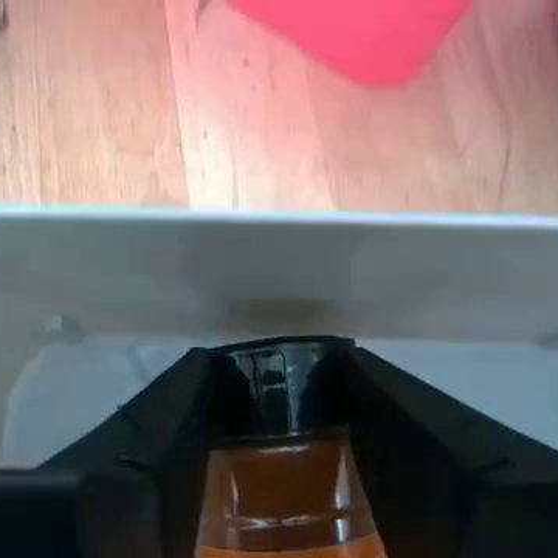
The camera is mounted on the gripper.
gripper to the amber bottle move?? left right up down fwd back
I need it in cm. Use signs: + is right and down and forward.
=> -0.3, 0.8, -2.8
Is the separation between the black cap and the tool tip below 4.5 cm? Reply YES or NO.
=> YES
